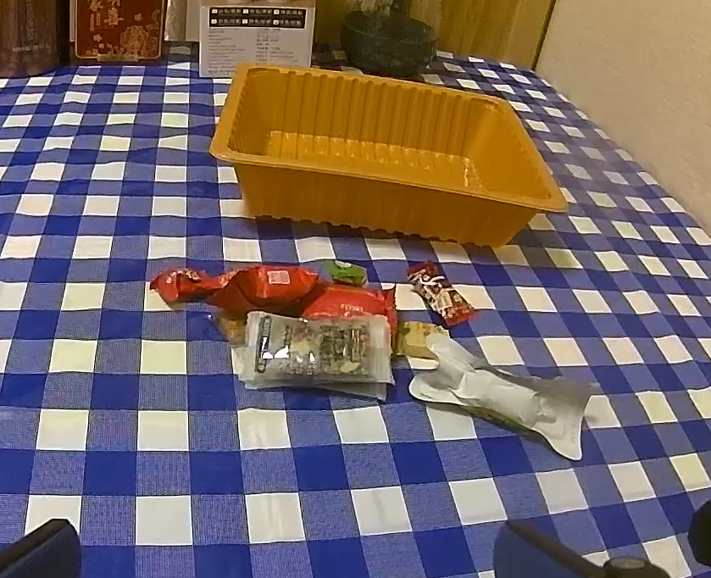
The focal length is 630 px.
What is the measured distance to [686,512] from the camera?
1.102ft

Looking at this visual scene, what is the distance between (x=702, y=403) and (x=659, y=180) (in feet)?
1.268

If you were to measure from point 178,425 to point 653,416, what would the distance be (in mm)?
310

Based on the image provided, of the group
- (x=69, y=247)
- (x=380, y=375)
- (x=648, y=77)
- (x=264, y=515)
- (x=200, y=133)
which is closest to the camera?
(x=264, y=515)

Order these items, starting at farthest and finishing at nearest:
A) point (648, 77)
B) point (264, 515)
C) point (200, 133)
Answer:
point (648, 77) → point (200, 133) → point (264, 515)

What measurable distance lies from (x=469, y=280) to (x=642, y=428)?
0.553 ft

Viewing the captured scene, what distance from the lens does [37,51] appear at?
637mm

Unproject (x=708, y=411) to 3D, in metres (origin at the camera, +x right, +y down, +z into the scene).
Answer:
(0.265, 0.081, 0.412)

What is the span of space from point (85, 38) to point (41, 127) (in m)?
0.180

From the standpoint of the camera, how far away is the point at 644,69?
2.359 feet

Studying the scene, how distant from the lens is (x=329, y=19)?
823 mm

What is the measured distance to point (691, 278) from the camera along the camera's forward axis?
21.83 inches

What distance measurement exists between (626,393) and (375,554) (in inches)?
8.88

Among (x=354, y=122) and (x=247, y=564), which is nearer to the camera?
(x=247, y=564)

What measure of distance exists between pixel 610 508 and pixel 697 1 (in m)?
0.603

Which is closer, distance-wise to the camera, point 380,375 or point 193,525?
point 193,525

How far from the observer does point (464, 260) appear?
493mm

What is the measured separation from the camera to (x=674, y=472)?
360mm

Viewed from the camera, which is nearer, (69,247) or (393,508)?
(393,508)

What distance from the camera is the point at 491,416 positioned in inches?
14.22

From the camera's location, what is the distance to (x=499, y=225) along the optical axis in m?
0.490

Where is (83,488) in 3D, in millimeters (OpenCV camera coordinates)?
(-133, 96, 279)

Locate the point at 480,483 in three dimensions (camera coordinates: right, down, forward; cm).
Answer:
(6.9, 10.4, 32.9)
